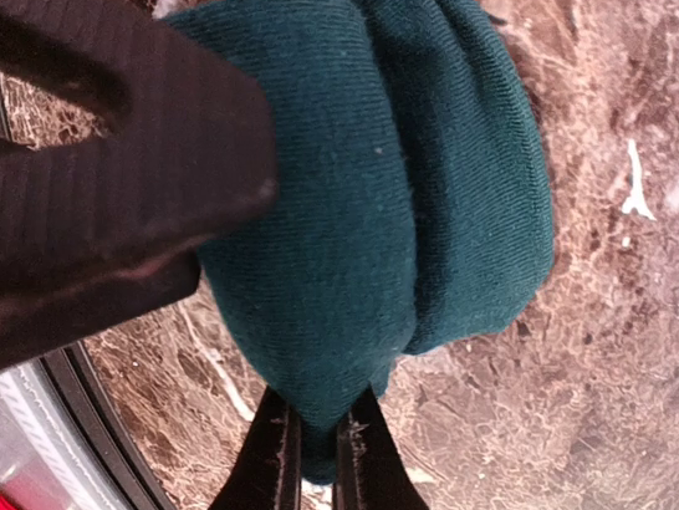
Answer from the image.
Query: Identify whichever of the spot at 30,134 and the spot at 593,173 lies farther from the camera.
Result: spot at 30,134
Query: depth from camera for the spot at 624,435
Measure in meters.
Result: 0.099
Query: What's farther from the viewpoint: the spot at 325,340 or the spot at 540,304?
Result: spot at 540,304
Query: Depth of the spot at 387,213 from the viewer, in meters?
Result: 0.063
